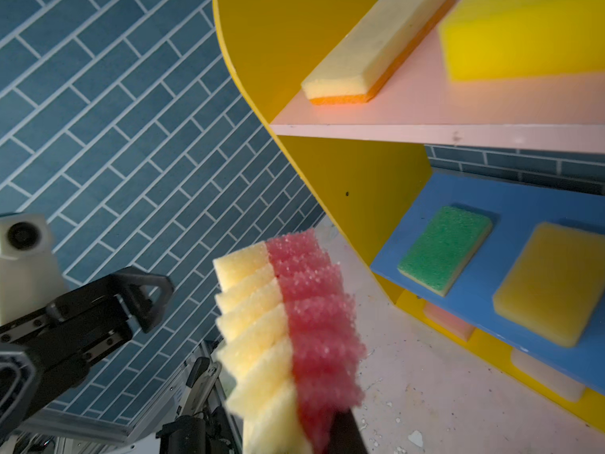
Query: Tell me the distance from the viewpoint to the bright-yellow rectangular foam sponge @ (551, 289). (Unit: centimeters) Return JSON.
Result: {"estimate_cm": 27.0}
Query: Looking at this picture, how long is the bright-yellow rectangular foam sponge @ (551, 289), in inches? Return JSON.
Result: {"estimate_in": 4.5}
